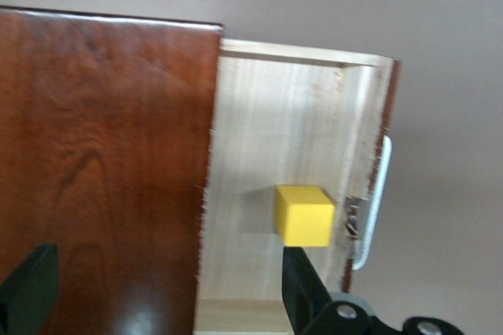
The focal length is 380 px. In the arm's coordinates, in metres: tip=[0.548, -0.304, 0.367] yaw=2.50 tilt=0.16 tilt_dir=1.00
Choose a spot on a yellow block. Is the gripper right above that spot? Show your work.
Yellow block: at (305, 212)
Spot straight below the gripper: (180, 137)
Error right in the image ≈ 0.125 m
Error up in the image ≈ -0.102 m
Image right, in the arm's axes = (cos(yaw), sin(yaw)) = (cos(2.50), sin(2.50)) = (-0.801, 0.598)
Image up, in the arm's axes = (-sin(yaw), cos(yaw)) = (-0.598, -0.801)
Move = error right × image right + error up × image up = 0.125 × (-0.801, 0.598) + (-0.102) × (-0.598, -0.801) = (-0.039, 0.156) m
Goal = tip + move = (0.548, -0.304) + (-0.039, 0.156) = (0.509, -0.148) m
Distance to move = √((-0.039)² + 0.156²) = 0.161 m
Lined up (within 0.02 m)? 0.161 ≥ 0.02, so no
